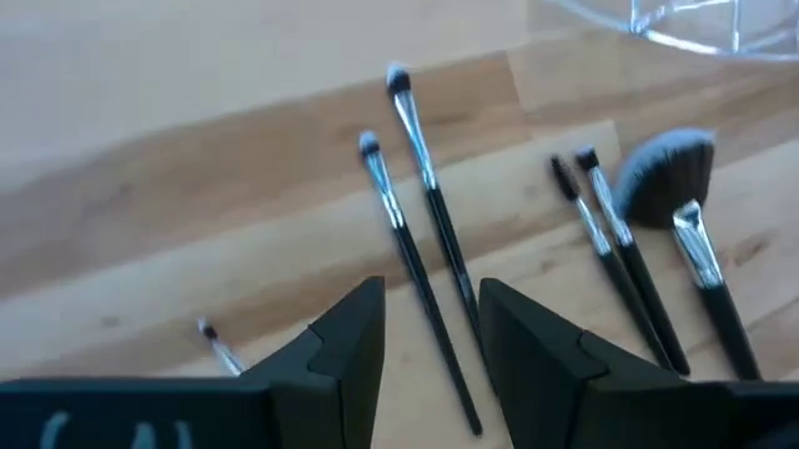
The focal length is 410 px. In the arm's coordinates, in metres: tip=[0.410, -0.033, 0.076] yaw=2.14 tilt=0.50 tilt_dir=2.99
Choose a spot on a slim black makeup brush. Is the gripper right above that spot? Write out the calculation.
Slim black makeup brush: at (664, 173)
Going straight down, the gripper lands at: (372, 275)
Error right in the image ≈ 0.141 m
Error up in the image ≈ 0.048 m
Image right, in the arm's axes = (cos(yaw), sin(yaw)) = (cos(2.14), sin(2.14)) = (-0.539, 0.842)
Image up, in the arm's axes = (-sin(yaw), cos(yaw)) = (-0.842, -0.539)
Move = error right × image right + error up × image up = 0.141 × (-0.539, 0.842) + 0.048 × (-0.842, -0.539) = (-0.116, 0.093) m
New position = tip + move = (0.410, -0.033) + (-0.116, 0.093) = (0.294, 0.060) m
Distance to move = √((-0.116)² + 0.093²) = 0.149 m
Lined up (within 0.02 m)? 0.149 ≥ 0.02, so no
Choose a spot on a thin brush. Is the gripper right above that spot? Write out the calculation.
Thin brush: at (370, 145)
Going straight down, the gripper lands at: (372, 275)
Error right in the image ≈ -0.003 m
Error up in the image ≈ 0.055 m
Image right, in the arm's axes = (cos(yaw), sin(yaw)) = (cos(2.14), sin(2.14)) = (-0.539, 0.842)
Image up, in the arm's axes = (-sin(yaw), cos(yaw)) = (-0.842, -0.539)
Move = error right × image right + error up × image up = -0.003 × (-0.539, 0.842) + 0.055 × (-0.842, -0.539) = (-0.045, -0.032) m
New position = tip + move = (0.410, -0.033) + (-0.045, -0.032) = (0.365, -0.065) m
Distance to move = √((-0.045)² + (-0.032)²) = 0.055 m
Lined up (within 0.02 m)? 0.055 ≥ 0.02, so no
